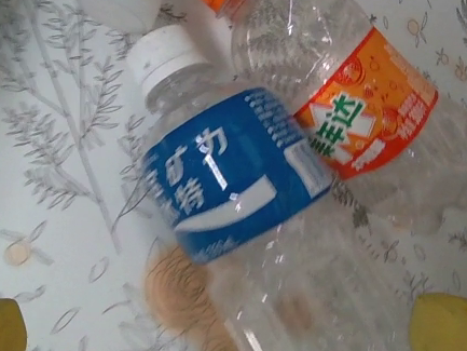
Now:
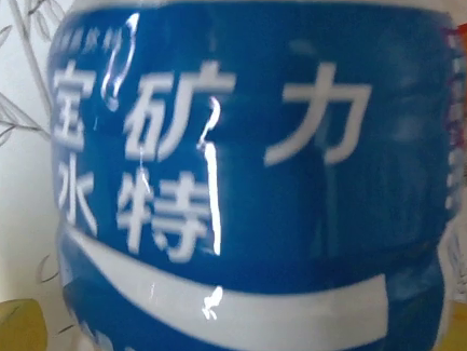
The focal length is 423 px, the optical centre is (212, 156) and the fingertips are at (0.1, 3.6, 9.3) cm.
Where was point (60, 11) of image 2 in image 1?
[97, 135]
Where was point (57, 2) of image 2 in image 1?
[96, 131]
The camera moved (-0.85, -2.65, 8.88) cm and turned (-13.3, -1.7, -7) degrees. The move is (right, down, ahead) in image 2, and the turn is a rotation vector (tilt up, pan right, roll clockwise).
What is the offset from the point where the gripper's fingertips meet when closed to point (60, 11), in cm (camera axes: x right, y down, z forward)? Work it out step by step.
In image 1: (97, 135)
Lens distortion: small
Corrected for the turn = (97, 135) rotated by (13.3, 1.7, 7) degrees = (115, 20)
Shift in x = 115 − 60 = 55 px
Pixels from centre = 115 − 212 = -97 px
Depth = (focal length × move right − pixels from centre × move ahead) / shift = (423 × (-0.85) − (-97) × 8.88) / 55 = (-359.55 − (-861.36)) / 55 = 501.81 / 55 = 9.1 cm
Right of the camera = (x − centre x) × depth / focal length = (60 − 212) × 9.1 / 423 = -3.3 cm
Down from the camera = (y − centre y) × depth / focal length = (11 − 156) × 9.1 / 423 = -3.1 cm
From the fingertips = (right, down, depth) − fingertips = (-3.3, -3.1, 9.1) − (0.1, 3.6, 9.3) = (-3.4, -6.7, -0.2) cm
Would the fingertips close on that exact spot? no
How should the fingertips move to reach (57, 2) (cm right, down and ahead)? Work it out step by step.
In image 1: (96, 131)
Lens distortion: small
Corrected for the turn = (96, 131) rotated by (13.3, 1.7, 7) degrees = (115, 16)
Shift in x = 115 − 57 = 58 px
Pixels from centre = 115 − 212 = -97 px
Depth = (focal length × move right − pixels from centre × move ahead) / shift = (423 × (-0.85) − (-97) × 8.88) / 58 = (-359.55 − (-861.36)) / 58 = 501.81 / 58 = 8.7 cm
Right of the camera = (x − centre x) × depth / focal length = (57 − 212) × 8.7 / 423 = -3.2 cm
Down from the camera = (y − centre y) × depth / focal length = (2 − 156) × 8.7 / 423 = -3.2 cm
From the fingertips = (right, down, depth) − fingertips = (-3.2, -3.2, 8.7) − (0.1, 3.6, 9.3) = (-3.3, -6.8, -0.6) cm
Would the fingertips close on that exact spot? no
